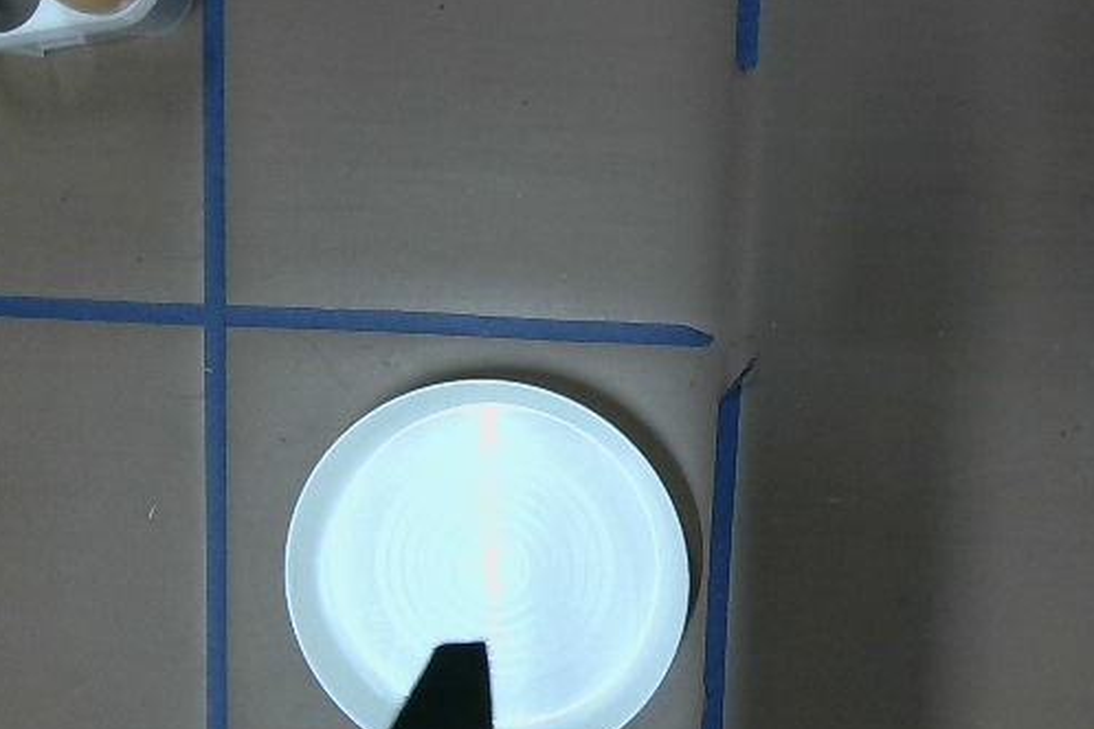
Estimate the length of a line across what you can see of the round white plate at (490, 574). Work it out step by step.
True size ≈ 18.6 cm
Edge pixels: (292, 516), (685, 626)
Size in the image = sqrt((685 - 292)^2 + (626 - 516)^2) = 408 px
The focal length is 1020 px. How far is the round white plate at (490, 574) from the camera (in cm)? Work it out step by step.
Distance from the camera = focal length * true size / size in the image = 1020 * 18.6 / 408 = 46.5 cm
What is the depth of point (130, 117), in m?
0.460
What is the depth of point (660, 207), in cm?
45.8
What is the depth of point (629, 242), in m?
0.460
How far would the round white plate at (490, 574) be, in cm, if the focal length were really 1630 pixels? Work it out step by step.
Distance from the camera = focal length * true size / size in the image = 1630 * 18.6 / 408 = 74.3 cm
